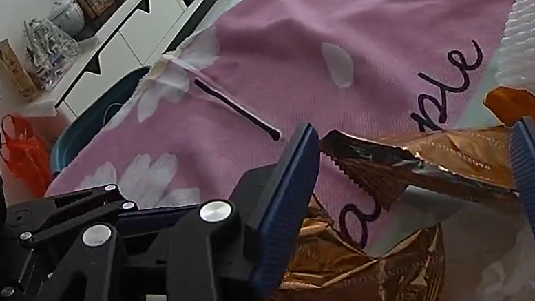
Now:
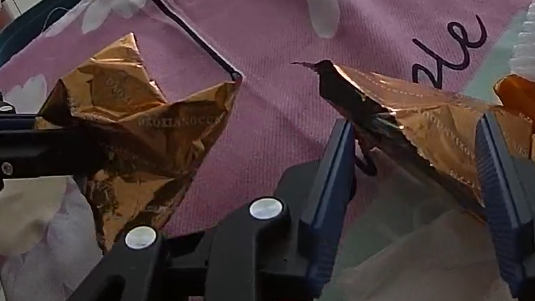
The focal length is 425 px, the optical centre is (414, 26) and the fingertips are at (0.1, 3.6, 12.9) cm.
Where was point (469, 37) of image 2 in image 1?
[467, 61]
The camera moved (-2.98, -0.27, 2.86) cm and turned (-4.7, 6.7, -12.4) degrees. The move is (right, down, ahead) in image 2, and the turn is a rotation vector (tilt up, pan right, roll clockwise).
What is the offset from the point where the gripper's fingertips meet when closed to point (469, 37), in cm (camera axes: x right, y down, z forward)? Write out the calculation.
In image 1: (467, 61)
Lens distortion: small
With the camera's turn undone = (467, 61) rotated by (4.7, -6.7, 12.4) degrees = (412, 31)
Disparity in x = 412 - 469 = -57 px
Pixels from centre = 412 - 414 = -2 px
Depth = (focal length * move right - pixels from centre * move ahead) / disparity = (425 * (-2.98) - (-2) * 2.86) / (-57) = (-1266.5 - (-5.72)) / (-57) = -1260.78 / (-57) = 22.1 cm
Right of the camera = (x - centre x) * depth / focal length = (469 - 414) * 22.1 / 425 = 2.9 cm
Down from the camera = (y - centre y) * depth / focal length = (37 - 26) * 22.1 / 425 = 0.6 cm
From the fingertips = (right, down, depth) - fingertips = (2.9, 0.6, 22.1) - (0.1, 3.6, 12.9) = (2.8, -3.0, 9.2) cm
Between the fingers? no
